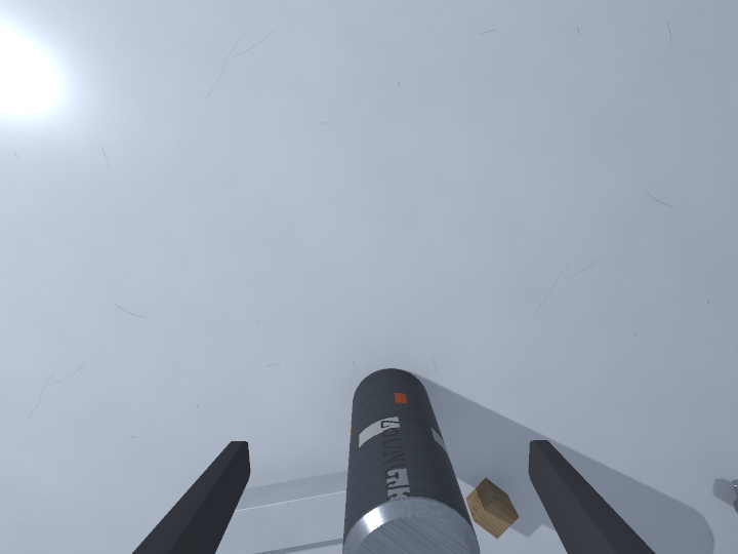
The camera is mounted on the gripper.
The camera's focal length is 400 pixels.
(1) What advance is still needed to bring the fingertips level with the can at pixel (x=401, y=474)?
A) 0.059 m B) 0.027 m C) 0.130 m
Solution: A)
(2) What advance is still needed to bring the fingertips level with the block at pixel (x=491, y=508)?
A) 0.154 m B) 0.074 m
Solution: A)
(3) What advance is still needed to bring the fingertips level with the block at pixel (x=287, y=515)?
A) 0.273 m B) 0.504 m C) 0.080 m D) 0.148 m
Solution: D)
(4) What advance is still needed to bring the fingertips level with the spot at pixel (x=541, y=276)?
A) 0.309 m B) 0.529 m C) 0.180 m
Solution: C)
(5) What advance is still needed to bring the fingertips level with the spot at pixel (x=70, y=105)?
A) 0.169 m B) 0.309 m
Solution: A)
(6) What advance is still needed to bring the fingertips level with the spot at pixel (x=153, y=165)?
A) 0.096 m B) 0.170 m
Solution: B)
